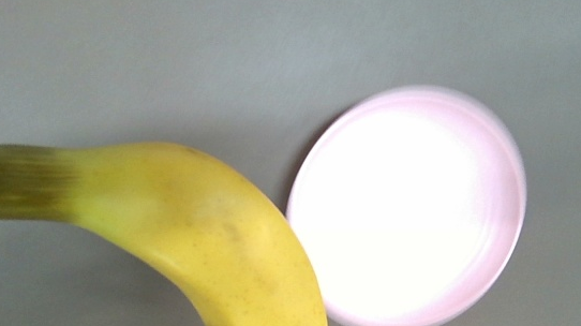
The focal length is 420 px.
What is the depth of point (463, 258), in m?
0.361
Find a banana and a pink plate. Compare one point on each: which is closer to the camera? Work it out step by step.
Banana: pixel (222, 265), depth ≈ 11.3 cm
Pink plate: pixel (408, 212), depth ≈ 34.6 cm
Comparison: 11.3 < 34.6
Answer: banana
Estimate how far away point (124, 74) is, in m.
0.297
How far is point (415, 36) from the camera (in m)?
0.318
